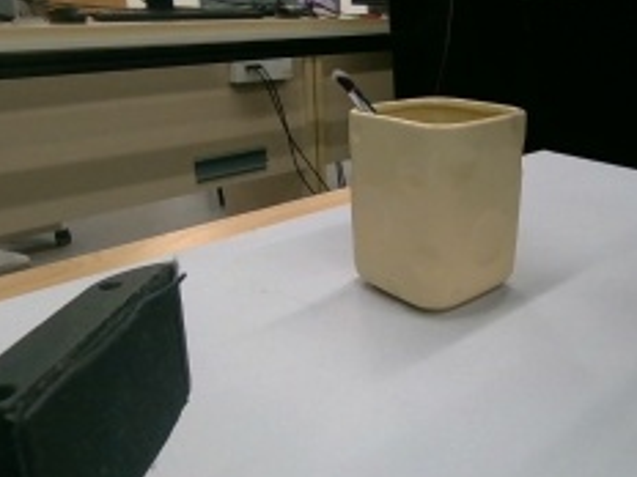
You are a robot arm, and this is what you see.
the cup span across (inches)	3.8
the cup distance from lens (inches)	12.3
